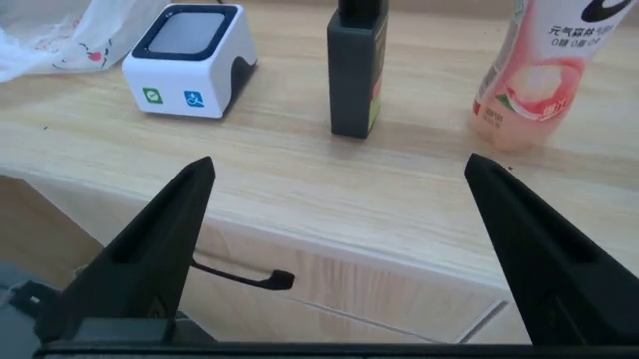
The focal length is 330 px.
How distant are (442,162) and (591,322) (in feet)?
0.73

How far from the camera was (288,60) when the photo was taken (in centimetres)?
39.1

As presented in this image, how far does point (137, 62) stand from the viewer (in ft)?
1.00

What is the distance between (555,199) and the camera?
9.73 inches

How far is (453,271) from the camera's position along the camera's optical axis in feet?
0.72

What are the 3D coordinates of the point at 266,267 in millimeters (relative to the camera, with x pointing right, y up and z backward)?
(-49, -82, -311)

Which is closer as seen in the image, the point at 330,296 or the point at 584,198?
the point at 584,198

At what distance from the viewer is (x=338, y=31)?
0.22 metres

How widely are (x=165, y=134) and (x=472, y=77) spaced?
32.3 cm

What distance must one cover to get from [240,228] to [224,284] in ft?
0.66

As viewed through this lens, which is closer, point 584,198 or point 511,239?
point 511,239

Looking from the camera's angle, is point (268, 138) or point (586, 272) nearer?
point (586, 272)

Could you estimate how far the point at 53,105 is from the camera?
37.4 cm

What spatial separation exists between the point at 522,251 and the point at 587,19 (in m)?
0.18

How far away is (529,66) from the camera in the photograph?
219 millimetres

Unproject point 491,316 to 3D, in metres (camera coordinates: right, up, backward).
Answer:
(0.137, -0.107, -0.257)

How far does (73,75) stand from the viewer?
41.1cm

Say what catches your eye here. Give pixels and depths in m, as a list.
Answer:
- white cube scanner (185, 58): 0.298 m
- pink drink bottle (533, 69): 0.219 m
- dark green bottle (356, 69): 0.242 m
